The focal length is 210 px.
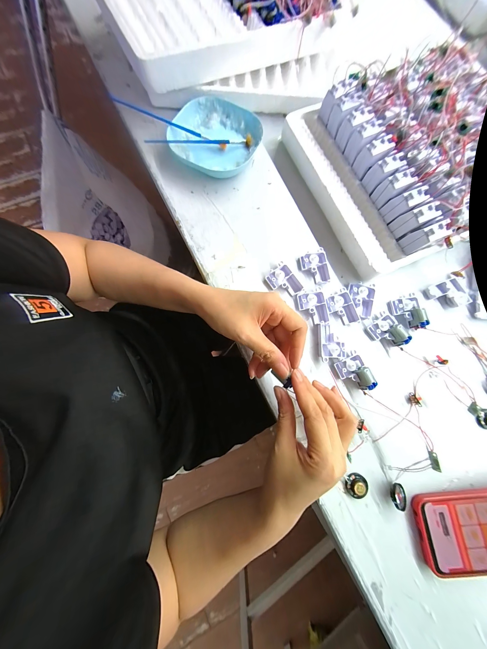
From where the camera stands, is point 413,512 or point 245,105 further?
point 245,105

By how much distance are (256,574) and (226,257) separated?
120.3 centimetres

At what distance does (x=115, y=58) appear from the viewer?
1.172ft

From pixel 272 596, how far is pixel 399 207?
110.3cm

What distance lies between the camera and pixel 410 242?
0.900 feet

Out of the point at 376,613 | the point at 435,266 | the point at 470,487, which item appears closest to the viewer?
the point at 376,613

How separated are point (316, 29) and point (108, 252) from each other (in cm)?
47.5

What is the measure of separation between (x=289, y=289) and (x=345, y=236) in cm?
11.0

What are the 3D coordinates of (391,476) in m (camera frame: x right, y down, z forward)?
(0.180, 0.185, 0.250)

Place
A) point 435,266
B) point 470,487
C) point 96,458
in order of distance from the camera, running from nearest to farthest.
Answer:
point 96,458 < point 470,487 < point 435,266

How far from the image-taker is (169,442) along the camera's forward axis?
1.112ft

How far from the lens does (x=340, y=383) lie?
0.274 m

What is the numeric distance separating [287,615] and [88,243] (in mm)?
1473

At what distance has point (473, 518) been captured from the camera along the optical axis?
23.5 cm

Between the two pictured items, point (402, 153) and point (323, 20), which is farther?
point (323, 20)

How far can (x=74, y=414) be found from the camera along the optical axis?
188mm

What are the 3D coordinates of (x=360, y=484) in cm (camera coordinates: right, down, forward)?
(13.8, 18.9, 24.3)

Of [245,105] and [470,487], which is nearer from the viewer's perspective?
[470,487]

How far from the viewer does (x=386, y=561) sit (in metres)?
0.237

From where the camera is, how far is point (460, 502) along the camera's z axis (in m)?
0.238

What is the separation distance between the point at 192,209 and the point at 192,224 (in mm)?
27

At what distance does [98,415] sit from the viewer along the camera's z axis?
203 mm

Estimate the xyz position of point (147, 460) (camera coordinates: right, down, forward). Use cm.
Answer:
(-10.2, 14.6, 22.0)
